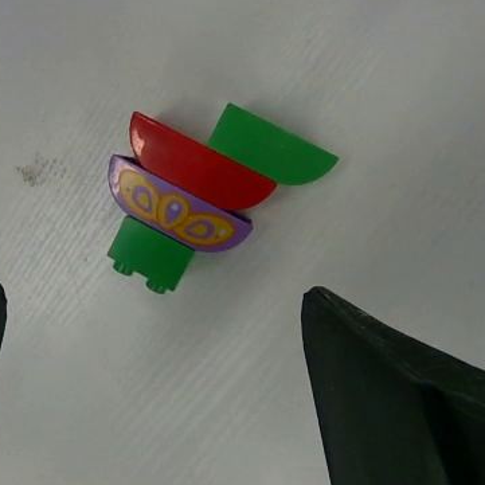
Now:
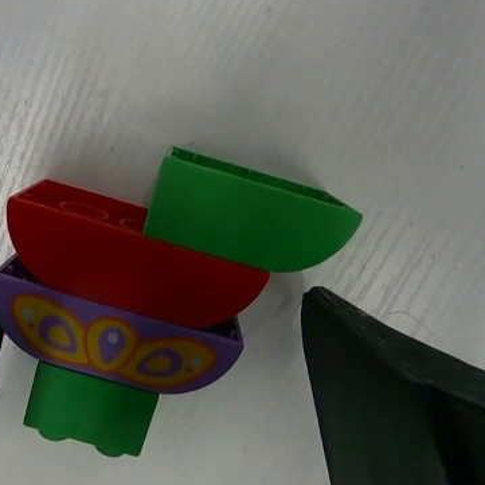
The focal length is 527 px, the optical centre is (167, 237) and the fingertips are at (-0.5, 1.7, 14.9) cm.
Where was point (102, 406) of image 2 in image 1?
[158, 251]
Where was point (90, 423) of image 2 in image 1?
[148, 262]
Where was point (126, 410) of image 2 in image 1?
[172, 257]
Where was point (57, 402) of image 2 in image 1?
[130, 243]
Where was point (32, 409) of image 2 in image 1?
[115, 246]
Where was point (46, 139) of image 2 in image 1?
[156, 95]
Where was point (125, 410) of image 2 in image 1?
[171, 257]
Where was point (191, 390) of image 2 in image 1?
[216, 251]
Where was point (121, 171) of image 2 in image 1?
[200, 120]
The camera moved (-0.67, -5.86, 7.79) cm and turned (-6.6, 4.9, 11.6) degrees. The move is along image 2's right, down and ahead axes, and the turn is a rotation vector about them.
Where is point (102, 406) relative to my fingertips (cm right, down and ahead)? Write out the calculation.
Same point in image 1: (158, 251)
Lens distortion: small
Corrected for the turn = (158, 251) rotated by (6.6, -4.9, -11.6) degrees = (110, 197)
Disparity in y = 197 - 406 = -209 px
Pixels from centre = 197 - 237 = -40 px
Depth = (focal length × move down - pixels from centre × move ahead) / disparity = (527 × (-5.86) - (-40) × 7.79) / (-209) = (-3088.22 - (-311.6)) / (-209) = -2776.62 / (-209) = 13.3 cm
Right of the camera = (x - centre x) × depth / focal length = (102 - 167) × 13.3 / 527 = -1.6 cm
Down from the camera = (y - centre y) × depth / focal length = (406 - 237) × 13.3 / 527 = 4.3 cm
Offset = (right, down, depth) - fingertips = (-1.6, 4.3, 13.3) - (-0.5, 1.7, 14.9) = (-1.1, 2.6, -1.6) cm
If I closed now, would that point be between the fingertips? maybe
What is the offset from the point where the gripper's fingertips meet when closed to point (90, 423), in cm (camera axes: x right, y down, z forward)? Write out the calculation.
Same point in image 1: (148, 262)
Lens distortion: small
Corrected for the turn = (148, 262) rotated by (6.6, -4.9, -11.6) degrees = (102, 209)
Disparity in y = 209 - 423 = -214 px
Pixels from centre = 209 - 237 = -28 px
Depth = (focal length × move down - pixels from centre × move ahead) / disparity = (527 × (-5.86) - (-28) × 7.79) / (-214) = (-3088.22 - (-218.12)) / (-214) = -2870.1 / (-214) = 13.4 cm
Right of the camera = (x - centre x) × depth / focal length = (90 - 167) × 13.4 / 527 = -2.0 cm
Down from the camera = (y - centre y) × depth / focal length = (423 - 237) × 13.4 / 527 = 4.7 cm
Offset = (right, down, depth) - fingertips = (-2.0, 4.7, 13.4) - (-0.5, 1.7, 14.9) = (-1.5, 3.0, -1.5) cm
If I closed now, would that point be between the fingertips? maybe
